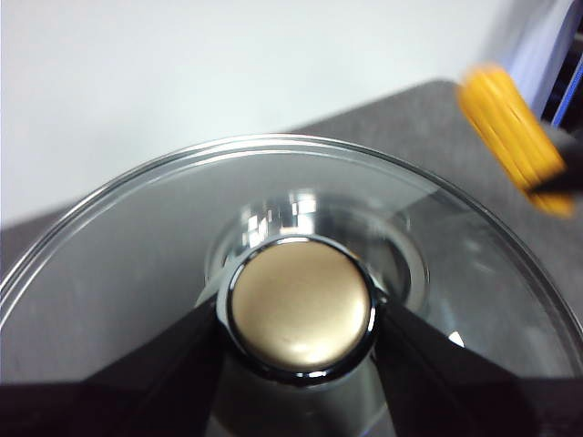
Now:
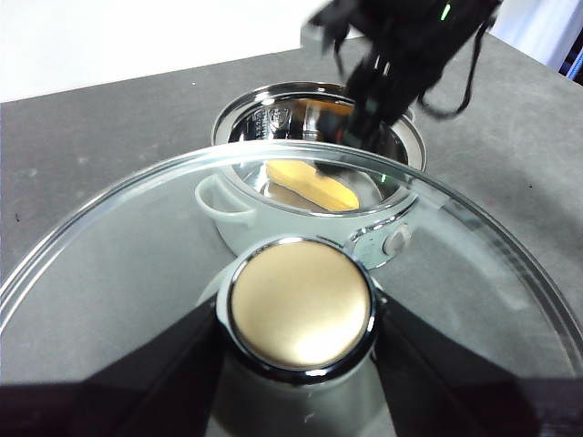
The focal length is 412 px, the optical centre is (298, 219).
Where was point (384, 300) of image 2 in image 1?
on the gripper
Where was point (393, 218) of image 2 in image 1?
hidden
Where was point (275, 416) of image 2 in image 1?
moved
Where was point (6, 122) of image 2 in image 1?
[8, 254]
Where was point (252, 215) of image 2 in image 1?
hidden
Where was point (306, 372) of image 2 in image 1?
moved
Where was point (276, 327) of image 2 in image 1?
moved
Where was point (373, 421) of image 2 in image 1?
moved
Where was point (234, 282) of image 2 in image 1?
moved
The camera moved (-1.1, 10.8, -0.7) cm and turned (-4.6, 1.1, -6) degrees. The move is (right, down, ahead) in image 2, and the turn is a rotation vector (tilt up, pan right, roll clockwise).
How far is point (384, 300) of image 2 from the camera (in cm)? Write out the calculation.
Match in image 1: it moves with the camera, so can't triangulate
Depth by eye ≈ 11.7 cm
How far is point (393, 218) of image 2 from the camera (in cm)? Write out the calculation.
Match in image 1: hidden, so can't triangulate
Depth by eye ≈ 40.7 cm
